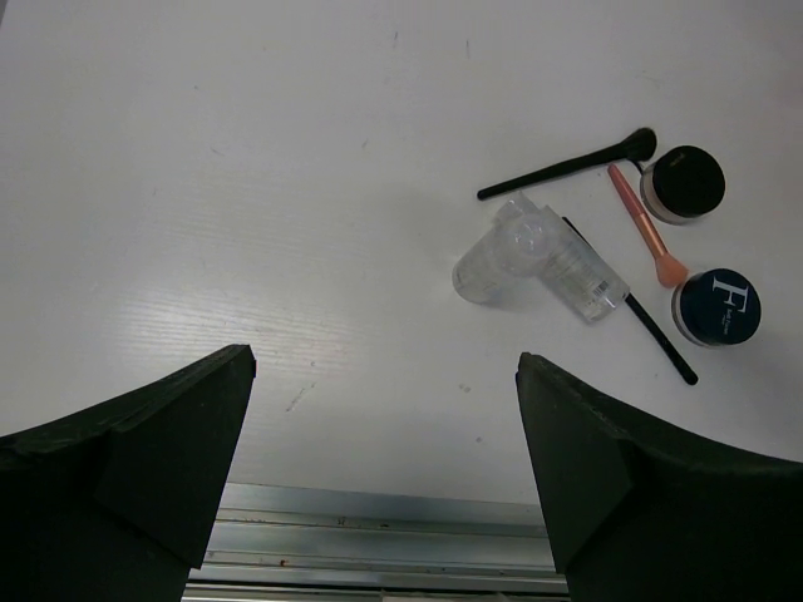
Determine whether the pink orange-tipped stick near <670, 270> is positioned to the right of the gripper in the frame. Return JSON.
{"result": true}

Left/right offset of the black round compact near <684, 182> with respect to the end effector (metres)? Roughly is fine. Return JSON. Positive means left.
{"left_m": -0.24}

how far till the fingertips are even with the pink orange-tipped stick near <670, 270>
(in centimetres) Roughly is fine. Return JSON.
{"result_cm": 21}

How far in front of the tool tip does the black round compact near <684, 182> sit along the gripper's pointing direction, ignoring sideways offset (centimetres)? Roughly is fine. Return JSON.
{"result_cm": 26}

